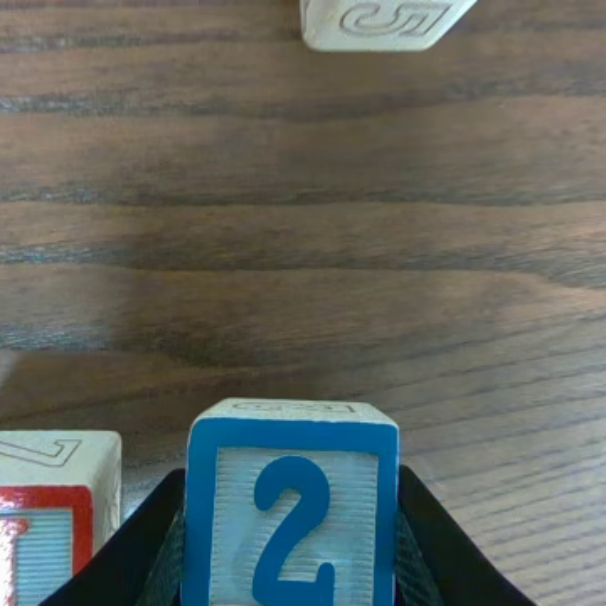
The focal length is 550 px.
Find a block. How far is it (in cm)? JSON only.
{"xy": [292, 462], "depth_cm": 7.6}
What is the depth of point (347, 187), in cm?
11.9
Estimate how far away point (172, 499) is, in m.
0.079
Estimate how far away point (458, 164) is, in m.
0.122
